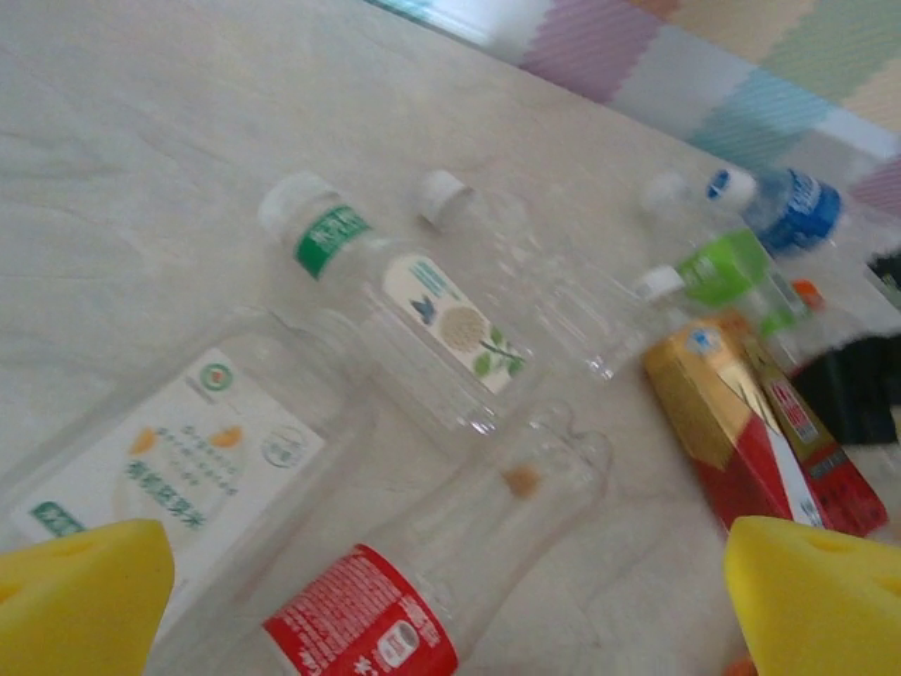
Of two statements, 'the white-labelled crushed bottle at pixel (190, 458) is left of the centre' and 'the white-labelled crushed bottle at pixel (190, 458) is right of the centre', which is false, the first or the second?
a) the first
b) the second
b) the second
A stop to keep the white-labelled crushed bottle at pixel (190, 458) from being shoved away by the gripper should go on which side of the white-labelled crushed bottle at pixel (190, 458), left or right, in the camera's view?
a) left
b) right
a) left
